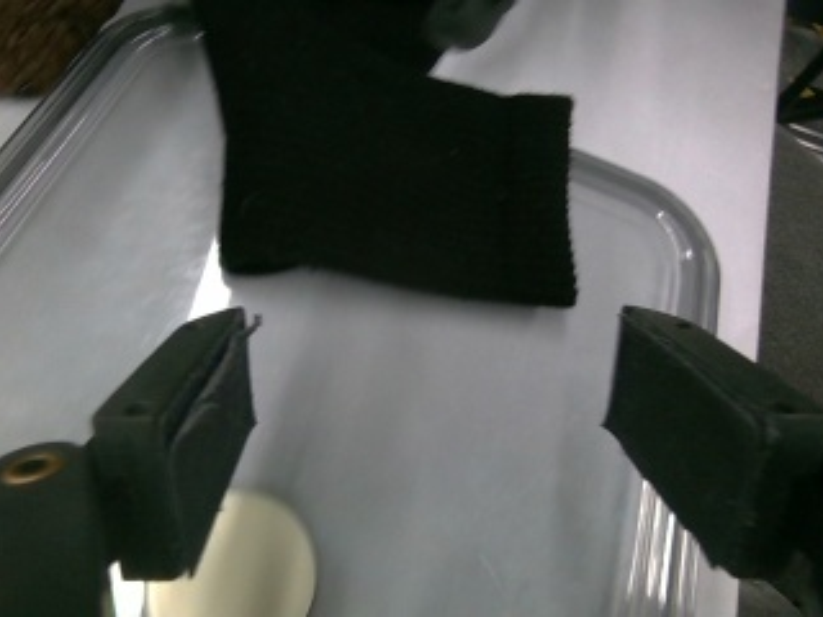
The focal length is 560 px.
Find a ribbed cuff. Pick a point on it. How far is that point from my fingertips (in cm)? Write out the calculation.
Where the fingertips would meet: at (426, 346), depth ≈ 11.4 cm
Ribbed cuff: at (500, 194), depth ≈ 15.7 cm
Ahead = object depth − fingertip depth = 15.7 − 11.4 = 4.3 cm
Right of the fingertips ≈ 2.4 cm
Down from the fingertips ≈ -4.0 cm
Total distance = √(ahead² + right² + down²) = √(4.3² + 2.4² + (-4.0)²) = 6.3 cm
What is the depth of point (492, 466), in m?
0.14
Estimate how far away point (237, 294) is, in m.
0.15
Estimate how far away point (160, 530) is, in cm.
6.8
